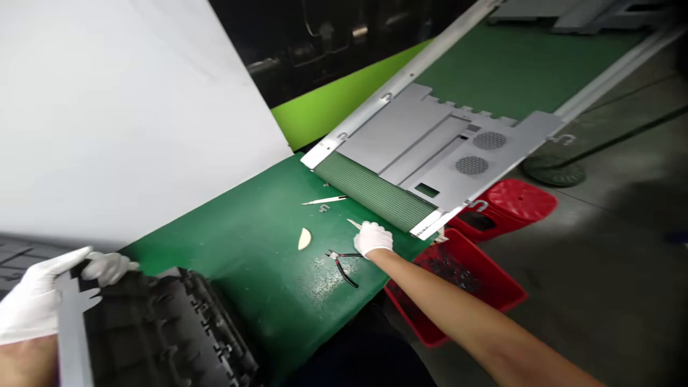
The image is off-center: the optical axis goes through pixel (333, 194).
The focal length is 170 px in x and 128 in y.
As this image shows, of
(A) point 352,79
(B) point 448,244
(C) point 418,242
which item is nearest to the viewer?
(C) point 418,242

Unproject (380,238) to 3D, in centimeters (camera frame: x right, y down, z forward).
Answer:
(12.7, 15.8, 46.4)

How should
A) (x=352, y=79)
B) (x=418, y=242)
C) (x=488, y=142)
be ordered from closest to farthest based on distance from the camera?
(x=488, y=142), (x=418, y=242), (x=352, y=79)

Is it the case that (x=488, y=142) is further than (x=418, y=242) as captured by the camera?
No

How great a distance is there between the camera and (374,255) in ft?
1.35

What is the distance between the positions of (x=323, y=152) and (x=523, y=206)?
43.49 inches

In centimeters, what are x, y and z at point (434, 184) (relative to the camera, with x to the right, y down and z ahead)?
(25.1, -3.4, 42.7)

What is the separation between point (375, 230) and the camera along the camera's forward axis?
48.9 centimetres

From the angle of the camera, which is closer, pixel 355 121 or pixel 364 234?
pixel 364 234

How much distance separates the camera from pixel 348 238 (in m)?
0.57

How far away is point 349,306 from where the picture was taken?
1.516 ft

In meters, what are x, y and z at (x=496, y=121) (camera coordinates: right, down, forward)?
(0.403, -0.241, 0.423)

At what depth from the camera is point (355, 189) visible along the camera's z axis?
0.54m

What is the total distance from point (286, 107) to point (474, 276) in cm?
167.8

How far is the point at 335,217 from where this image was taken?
0.61 meters

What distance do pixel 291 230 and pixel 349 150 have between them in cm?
40.9

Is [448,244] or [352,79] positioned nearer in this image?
[352,79]

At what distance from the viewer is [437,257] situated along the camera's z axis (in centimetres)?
120.2

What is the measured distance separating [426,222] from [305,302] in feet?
1.45

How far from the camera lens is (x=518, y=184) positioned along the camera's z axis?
3.078 feet

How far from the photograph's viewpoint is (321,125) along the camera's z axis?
0.84 meters

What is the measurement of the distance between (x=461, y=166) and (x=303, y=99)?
2.348ft

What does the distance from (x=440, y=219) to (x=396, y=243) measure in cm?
17.8
